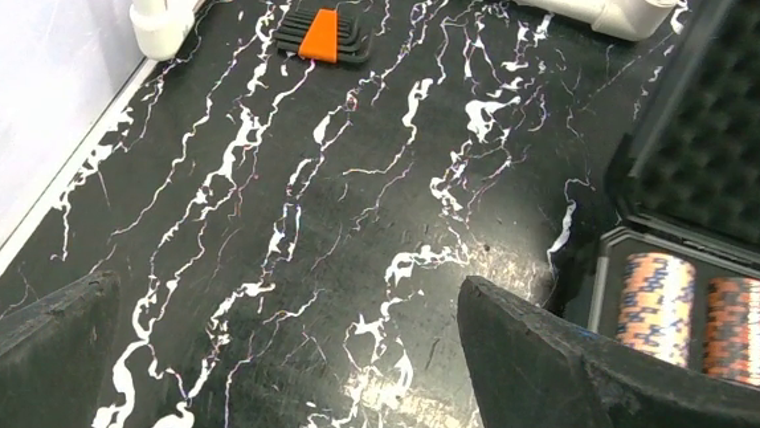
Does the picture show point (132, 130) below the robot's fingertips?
No.
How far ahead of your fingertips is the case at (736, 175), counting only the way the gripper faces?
The gripper's remaining advance to be level with the case is 0.160 m.
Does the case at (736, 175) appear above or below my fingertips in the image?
The case at (736, 175) appears above the fingertips in the image.
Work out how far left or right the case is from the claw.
Centering the tool tip on the case calls for a sideways translation of 0.272 m to the right.
